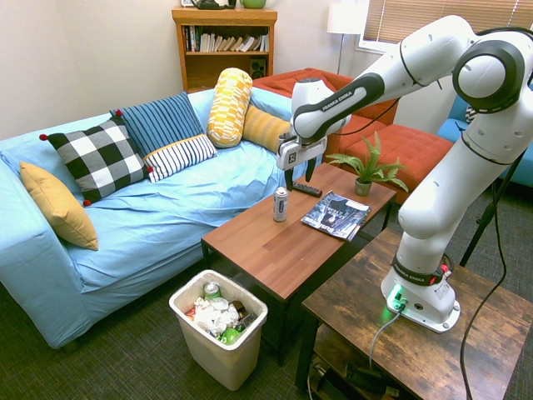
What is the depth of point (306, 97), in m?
0.902
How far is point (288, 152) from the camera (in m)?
0.970
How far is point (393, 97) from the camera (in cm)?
73.1
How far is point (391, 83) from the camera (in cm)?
70.1
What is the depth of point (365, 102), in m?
0.727
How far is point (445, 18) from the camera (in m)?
0.617
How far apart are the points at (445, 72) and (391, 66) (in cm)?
10.4
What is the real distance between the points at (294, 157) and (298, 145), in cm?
4.0
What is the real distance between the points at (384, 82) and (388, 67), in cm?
3.2
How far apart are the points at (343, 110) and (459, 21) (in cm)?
26.5
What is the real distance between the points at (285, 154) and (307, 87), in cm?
19.6
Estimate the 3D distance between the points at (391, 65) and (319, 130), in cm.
21.2
